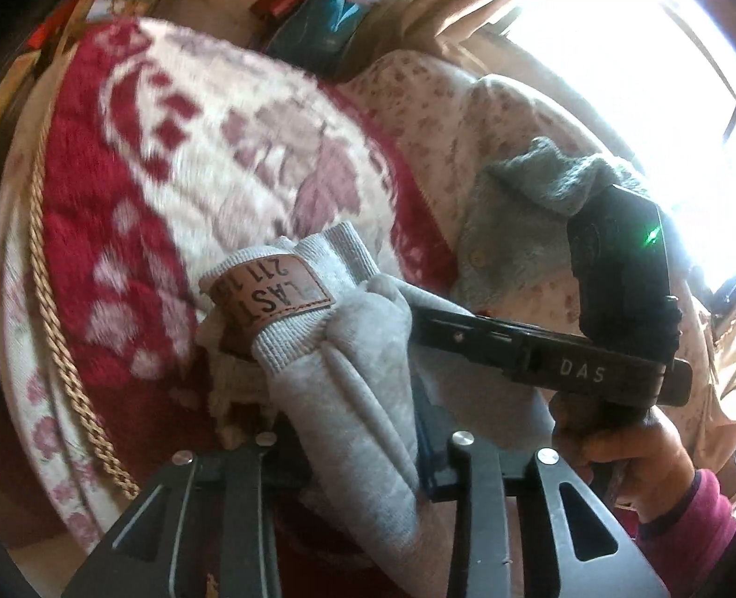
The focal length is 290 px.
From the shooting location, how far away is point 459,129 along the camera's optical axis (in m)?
0.480

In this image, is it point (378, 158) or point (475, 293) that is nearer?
point (378, 158)

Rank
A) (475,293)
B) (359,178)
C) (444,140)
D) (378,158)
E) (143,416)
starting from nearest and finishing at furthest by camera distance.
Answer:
(143,416) < (359,178) < (378,158) < (475,293) < (444,140)

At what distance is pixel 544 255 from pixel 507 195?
12.7 centimetres

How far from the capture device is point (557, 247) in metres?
0.405

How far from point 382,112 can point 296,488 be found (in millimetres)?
634

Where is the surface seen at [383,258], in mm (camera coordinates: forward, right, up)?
(364, 19, 52)

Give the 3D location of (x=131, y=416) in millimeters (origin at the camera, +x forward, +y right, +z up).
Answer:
(93, -113, -55)

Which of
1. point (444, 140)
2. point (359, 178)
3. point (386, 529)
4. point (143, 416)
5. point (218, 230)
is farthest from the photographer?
point (444, 140)

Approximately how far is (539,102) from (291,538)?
2.514ft

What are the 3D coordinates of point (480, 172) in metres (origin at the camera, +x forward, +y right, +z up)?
(0.463, 0.207, 0.235)

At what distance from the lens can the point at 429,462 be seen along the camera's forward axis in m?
0.072

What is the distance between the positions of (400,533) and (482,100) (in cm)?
68.5

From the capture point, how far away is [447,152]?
47.5 centimetres

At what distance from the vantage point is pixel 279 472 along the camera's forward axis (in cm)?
6.9

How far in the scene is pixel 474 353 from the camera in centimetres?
11.4

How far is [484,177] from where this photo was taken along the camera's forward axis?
458mm

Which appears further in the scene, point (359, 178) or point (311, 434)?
point (359, 178)

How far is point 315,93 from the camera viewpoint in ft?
1.097

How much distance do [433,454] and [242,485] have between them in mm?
55

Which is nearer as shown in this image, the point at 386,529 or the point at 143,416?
the point at 386,529

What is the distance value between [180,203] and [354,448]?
154 mm

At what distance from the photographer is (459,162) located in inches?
18.51
